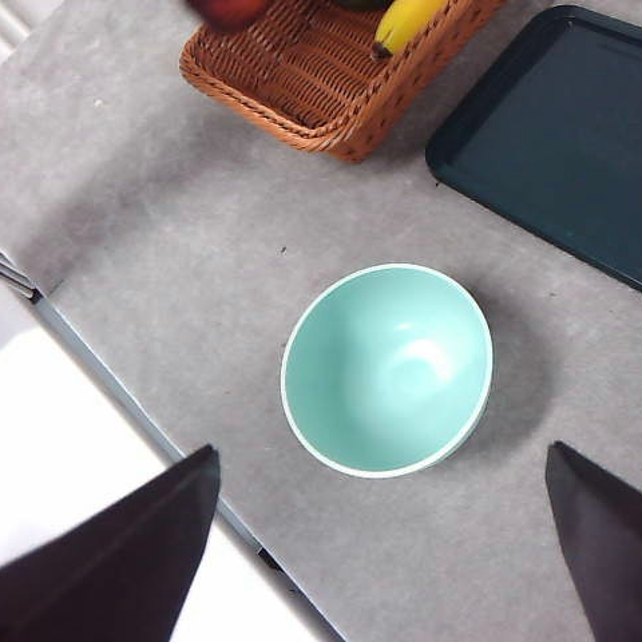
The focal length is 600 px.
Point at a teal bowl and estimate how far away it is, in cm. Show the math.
Pixel: (388, 360)
Edge pixels: (386, 265), (386, 476)
Apparent size = 476 - 265 = 211 px
True size ≈ 12.2 cm
Depth = focal length × true size / apparent size = 600 × 12.2 / 211 = 34.7 cm
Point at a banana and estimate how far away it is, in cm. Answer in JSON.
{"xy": [408, 20], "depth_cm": 42.1}
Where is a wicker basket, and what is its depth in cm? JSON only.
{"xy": [298, 74], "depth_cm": 49.7}
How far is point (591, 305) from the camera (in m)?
0.355
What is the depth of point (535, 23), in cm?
44.5
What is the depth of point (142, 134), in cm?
55.2
